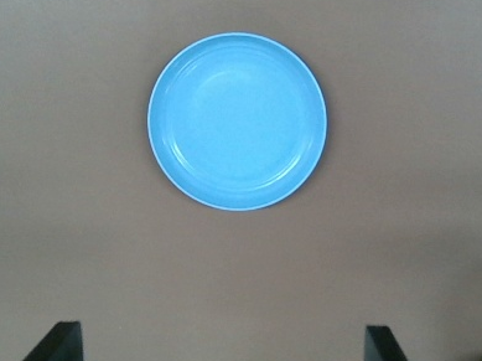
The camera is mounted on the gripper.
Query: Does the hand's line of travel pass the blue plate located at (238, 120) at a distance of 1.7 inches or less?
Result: no
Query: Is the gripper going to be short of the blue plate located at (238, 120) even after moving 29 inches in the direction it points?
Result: no
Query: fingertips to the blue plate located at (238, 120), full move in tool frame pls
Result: left: 0.4 inches, up: 2.4 inches, forward: 15.6 inches
